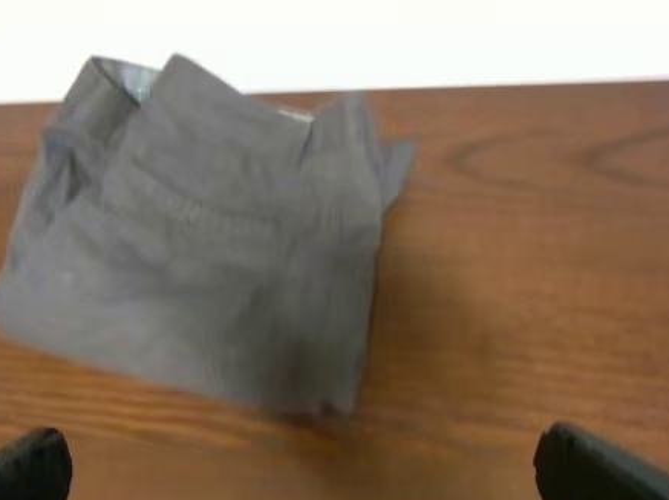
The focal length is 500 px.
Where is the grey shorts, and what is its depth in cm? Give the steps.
Position in the image: (193, 262)
Opposite edges: (28, 184), (374, 267)
Apparent size = √((374 - 28)² + (267 - 184)²) = 356 px
Real size ≈ 26.8 cm
Depth = focal length · real size / apparent size = 500 · 26.8 / 356 = 37.6 cm
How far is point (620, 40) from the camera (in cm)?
43.7
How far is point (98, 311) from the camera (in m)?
0.337
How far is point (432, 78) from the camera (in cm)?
48.4
